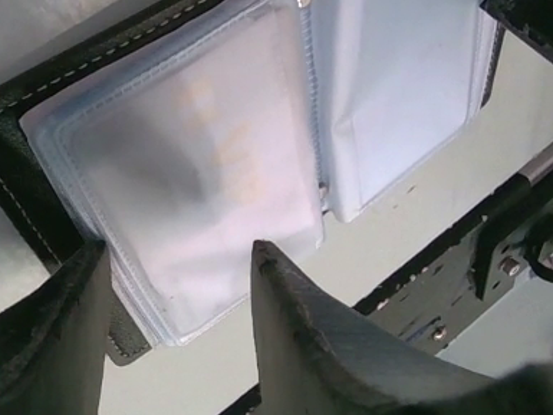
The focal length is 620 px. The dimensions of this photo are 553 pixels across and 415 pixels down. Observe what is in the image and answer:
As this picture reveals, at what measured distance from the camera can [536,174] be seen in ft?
1.059

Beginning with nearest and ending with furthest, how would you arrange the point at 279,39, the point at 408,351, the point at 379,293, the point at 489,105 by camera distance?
the point at 408,351 → the point at 279,39 → the point at 489,105 → the point at 379,293

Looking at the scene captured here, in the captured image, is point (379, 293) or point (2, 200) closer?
point (2, 200)

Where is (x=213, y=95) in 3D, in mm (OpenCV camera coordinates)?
(-14, -25, 136)

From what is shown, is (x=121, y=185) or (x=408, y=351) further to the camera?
(x=121, y=185)

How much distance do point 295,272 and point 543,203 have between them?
0.247 m

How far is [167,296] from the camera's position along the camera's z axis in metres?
0.164

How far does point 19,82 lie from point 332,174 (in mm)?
102

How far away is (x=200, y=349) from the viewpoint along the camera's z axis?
22.1cm

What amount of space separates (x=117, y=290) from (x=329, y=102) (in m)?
0.074

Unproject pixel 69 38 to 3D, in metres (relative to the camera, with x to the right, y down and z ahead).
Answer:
(-0.040, -0.032, 0.113)

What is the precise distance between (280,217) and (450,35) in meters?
0.071

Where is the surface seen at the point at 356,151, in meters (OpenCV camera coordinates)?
(0.023, -0.017, 0.186)

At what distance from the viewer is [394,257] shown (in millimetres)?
281

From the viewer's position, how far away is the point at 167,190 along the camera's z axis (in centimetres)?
14.2

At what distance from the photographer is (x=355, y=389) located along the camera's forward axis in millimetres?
65

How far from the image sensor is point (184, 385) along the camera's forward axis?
0.231m

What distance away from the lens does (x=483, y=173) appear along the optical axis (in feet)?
0.941

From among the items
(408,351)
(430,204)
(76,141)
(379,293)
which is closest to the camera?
(408,351)

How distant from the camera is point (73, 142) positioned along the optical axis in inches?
4.61

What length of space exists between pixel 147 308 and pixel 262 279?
0.052 metres

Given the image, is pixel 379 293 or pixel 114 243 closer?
pixel 114 243
